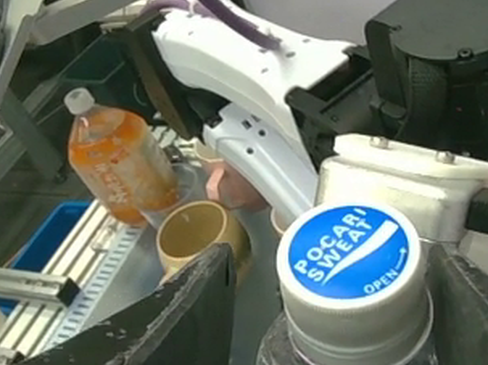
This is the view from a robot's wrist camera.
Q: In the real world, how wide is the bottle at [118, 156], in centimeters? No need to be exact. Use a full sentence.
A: For the bottle at [118, 156], the width is 10 centimeters.
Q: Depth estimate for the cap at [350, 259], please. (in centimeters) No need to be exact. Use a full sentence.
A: Along the camera's viewing axis, the cap at [350, 259] is 12 centimeters out.
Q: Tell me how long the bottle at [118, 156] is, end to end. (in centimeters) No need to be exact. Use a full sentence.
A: The actual length of the bottle at [118, 156] is close to 18 centimeters.
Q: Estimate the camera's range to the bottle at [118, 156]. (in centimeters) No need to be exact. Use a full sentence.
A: The bottle at [118, 156] appears at a camera distance of 79 centimeters.
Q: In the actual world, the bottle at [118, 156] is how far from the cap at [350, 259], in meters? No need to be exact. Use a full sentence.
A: The distance separating the bottle at [118, 156] and the cap at [350, 259] is roughly 0.72 meters.
